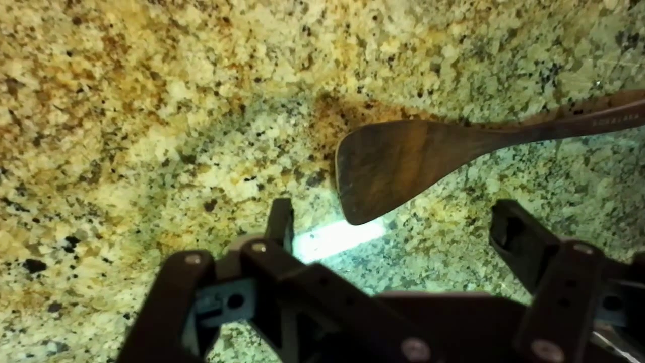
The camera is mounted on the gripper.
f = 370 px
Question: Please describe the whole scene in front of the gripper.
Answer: A brown wooden spatula lies on a speckled stone surface in shades of tan, cream and grey, with its handle running off to the right. The dark gripper's fingers reach in from the bottom of the view, and a bright patch of reflected light shows on the surface between them.

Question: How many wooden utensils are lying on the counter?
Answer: Just one.

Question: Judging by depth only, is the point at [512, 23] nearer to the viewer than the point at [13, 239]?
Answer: No.

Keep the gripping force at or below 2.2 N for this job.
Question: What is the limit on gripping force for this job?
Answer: 2.2 N.

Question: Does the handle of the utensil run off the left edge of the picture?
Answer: No, it runs off the right edge.

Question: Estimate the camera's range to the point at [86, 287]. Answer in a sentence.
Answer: The picture puts the point at [86, 287] at a depth of 25.8 centimetres.

